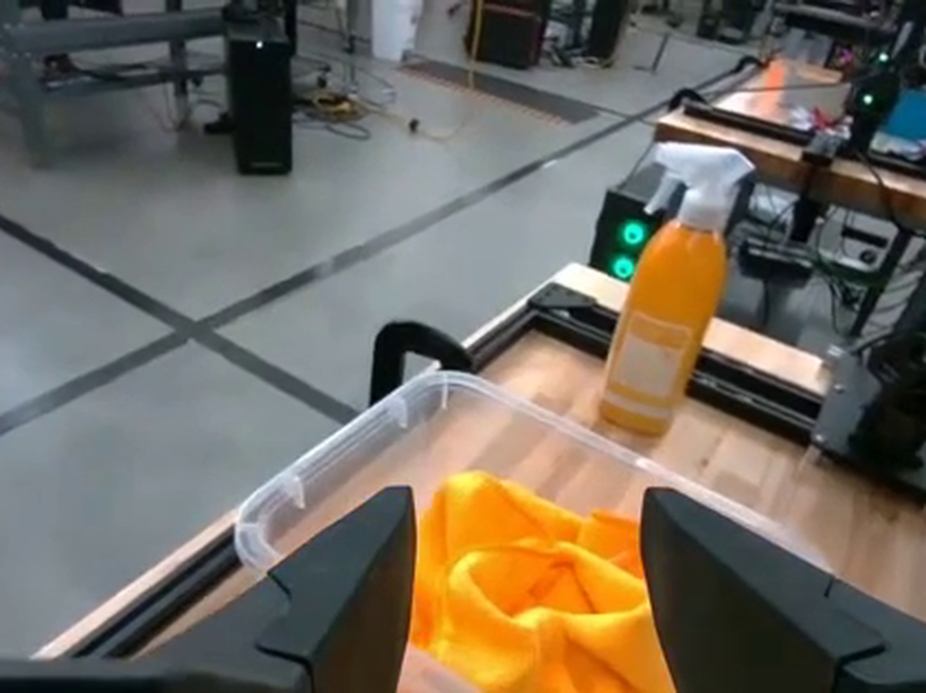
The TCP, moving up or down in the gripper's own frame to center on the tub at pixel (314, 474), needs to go 10.7 centimetres down.
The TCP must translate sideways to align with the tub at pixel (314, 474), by 9.3 centimetres left.
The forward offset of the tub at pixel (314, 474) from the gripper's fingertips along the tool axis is 23.8 centimetres.
